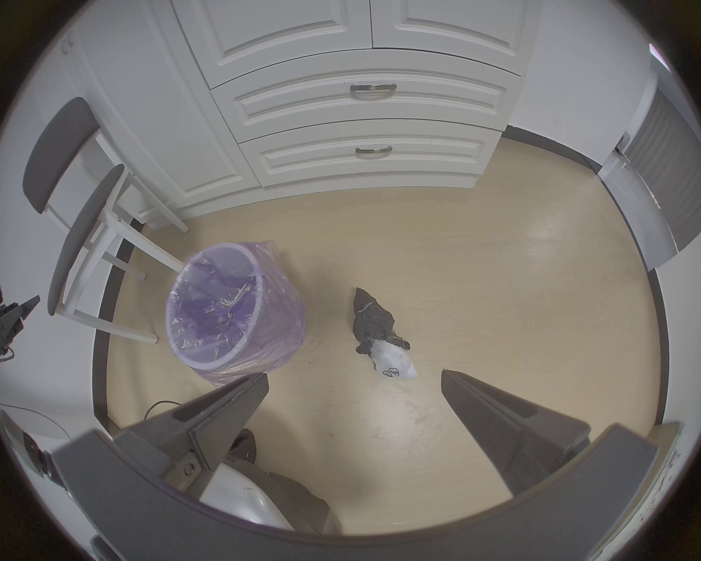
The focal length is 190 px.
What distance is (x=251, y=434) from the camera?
0.372 m

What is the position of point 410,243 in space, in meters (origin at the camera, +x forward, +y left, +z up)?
(0.554, -0.181, 0.113)

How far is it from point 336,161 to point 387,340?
0.538 meters

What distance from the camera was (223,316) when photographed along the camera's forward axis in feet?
1.184

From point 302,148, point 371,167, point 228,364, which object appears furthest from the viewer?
point 371,167

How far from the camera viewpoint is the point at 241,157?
48.2 cm

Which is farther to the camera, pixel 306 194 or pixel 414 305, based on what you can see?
pixel 306 194

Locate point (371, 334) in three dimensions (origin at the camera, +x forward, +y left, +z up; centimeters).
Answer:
(36.3, -4.2, -10.3)

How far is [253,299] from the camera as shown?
27.4 centimetres

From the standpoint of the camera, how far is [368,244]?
0.565 meters

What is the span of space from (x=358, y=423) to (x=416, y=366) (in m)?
0.197

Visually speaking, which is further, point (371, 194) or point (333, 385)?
point (371, 194)

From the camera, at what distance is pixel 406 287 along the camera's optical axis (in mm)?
504

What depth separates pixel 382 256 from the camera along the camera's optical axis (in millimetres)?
546

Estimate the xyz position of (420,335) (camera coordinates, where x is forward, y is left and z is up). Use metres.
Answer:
(0.453, -0.177, -0.138)

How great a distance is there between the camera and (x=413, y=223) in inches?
22.91

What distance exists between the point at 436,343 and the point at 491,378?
7.28 inches

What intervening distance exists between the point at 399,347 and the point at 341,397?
0.189 metres

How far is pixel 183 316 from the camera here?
289 millimetres

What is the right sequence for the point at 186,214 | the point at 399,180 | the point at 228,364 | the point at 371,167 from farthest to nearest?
the point at 186,214 → the point at 399,180 → the point at 371,167 → the point at 228,364

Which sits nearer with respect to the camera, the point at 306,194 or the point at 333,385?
the point at 333,385

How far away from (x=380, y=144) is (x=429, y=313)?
1.632 ft

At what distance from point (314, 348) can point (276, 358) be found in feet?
0.593
